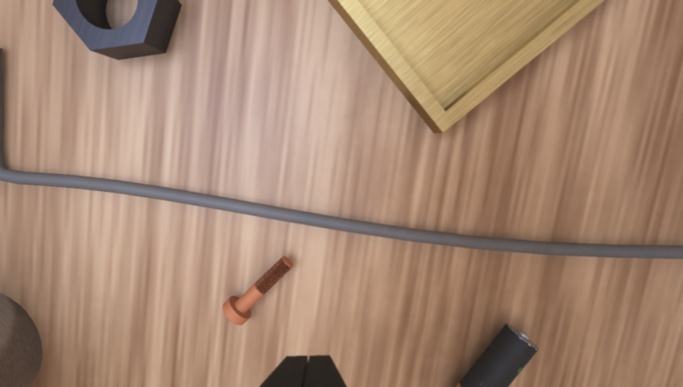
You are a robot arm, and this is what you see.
more remote of the nut located at (127, 39) and the bolt located at (242, 303)	the bolt
the battery located at (501, 359) camera depth	15.2 centimetres
true distance the spot at pixel (131, 197) to the nut located at (127, 39)	6.0 centimetres
